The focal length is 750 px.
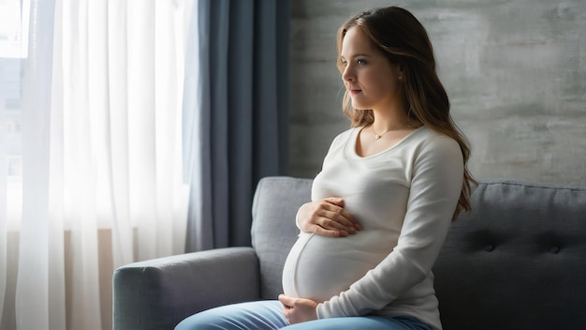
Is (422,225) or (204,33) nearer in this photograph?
(422,225)

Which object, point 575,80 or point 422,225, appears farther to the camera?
point 575,80

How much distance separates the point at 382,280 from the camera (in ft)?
5.29

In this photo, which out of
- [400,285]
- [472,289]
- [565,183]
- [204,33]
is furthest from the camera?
[204,33]

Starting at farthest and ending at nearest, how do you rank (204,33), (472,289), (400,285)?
(204,33), (472,289), (400,285)

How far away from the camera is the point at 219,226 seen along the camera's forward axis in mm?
2812

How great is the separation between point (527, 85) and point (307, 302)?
3.67 feet

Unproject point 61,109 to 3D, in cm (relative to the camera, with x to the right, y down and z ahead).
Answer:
(-76, -18, 245)

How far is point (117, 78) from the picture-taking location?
258cm

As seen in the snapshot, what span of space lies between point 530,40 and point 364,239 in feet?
3.37

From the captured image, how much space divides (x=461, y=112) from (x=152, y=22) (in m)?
1.12

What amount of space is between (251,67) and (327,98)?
1.05ft

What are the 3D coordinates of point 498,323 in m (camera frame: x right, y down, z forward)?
(0.53, 0.41, 1.93)

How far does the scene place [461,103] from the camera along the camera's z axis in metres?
2.51

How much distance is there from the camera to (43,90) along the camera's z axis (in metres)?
2.39

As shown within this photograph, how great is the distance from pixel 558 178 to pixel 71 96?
1.60 meters

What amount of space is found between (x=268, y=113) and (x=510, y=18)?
0.97 metres

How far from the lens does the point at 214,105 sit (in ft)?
9.16

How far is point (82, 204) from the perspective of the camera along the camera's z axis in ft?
8.25

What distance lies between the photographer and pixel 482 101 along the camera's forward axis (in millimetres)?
2473

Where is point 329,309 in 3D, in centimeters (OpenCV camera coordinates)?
(8, 32, 166)

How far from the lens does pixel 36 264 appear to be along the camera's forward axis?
7.86 feet
